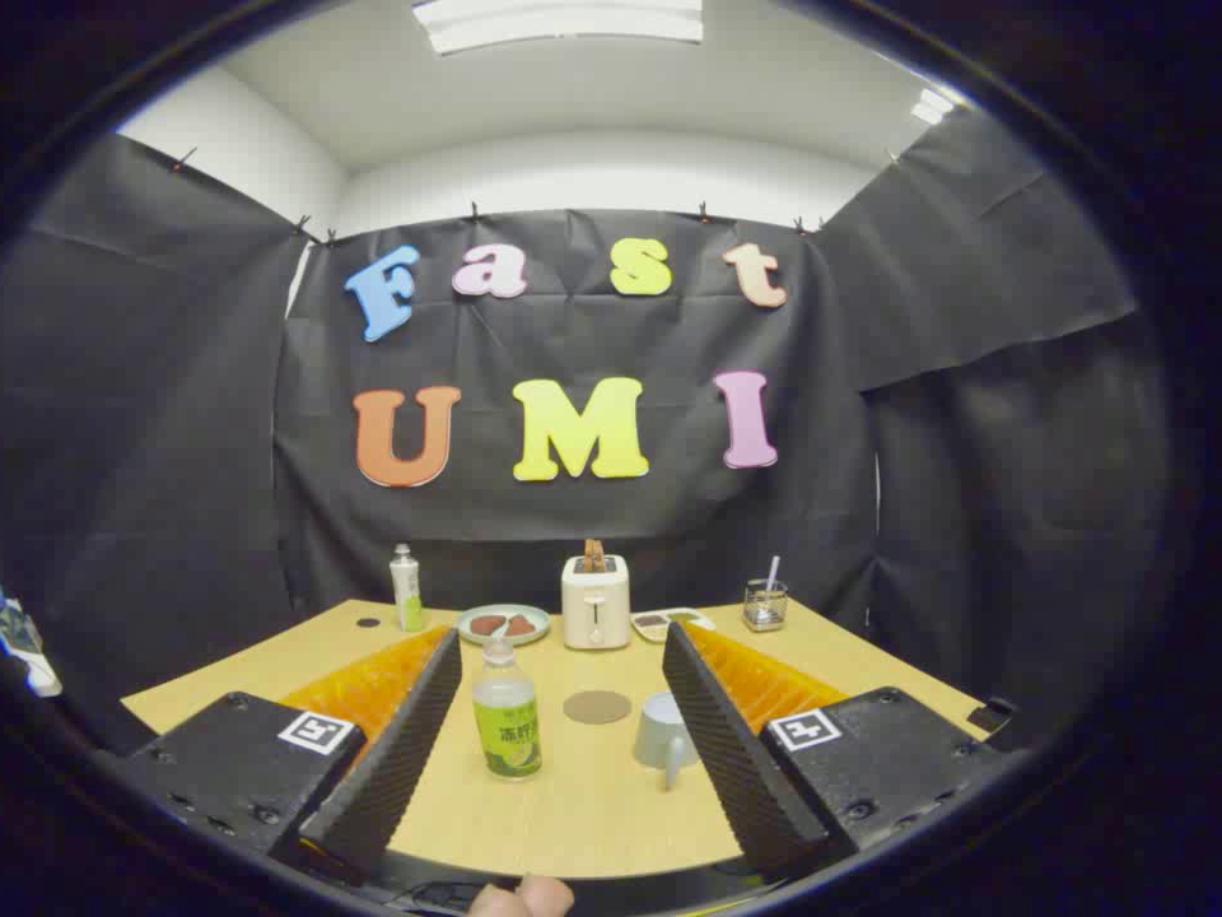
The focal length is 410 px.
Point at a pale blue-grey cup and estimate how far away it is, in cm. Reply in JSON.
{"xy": [665, 738], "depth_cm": 31.6}
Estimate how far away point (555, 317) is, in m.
1.093
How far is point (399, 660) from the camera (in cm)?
11.0
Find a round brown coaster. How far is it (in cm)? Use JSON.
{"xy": [597, 708], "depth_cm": 47.6}
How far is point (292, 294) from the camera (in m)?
1.039
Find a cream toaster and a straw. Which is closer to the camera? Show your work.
Cream toaster: at (595, 600), depth ≈ 68.2 cm
Straw: at (773, 573), depth ≈ 75.2 cm
Depths: 68.2 < 75.2
Closer to the camera: cream toaster
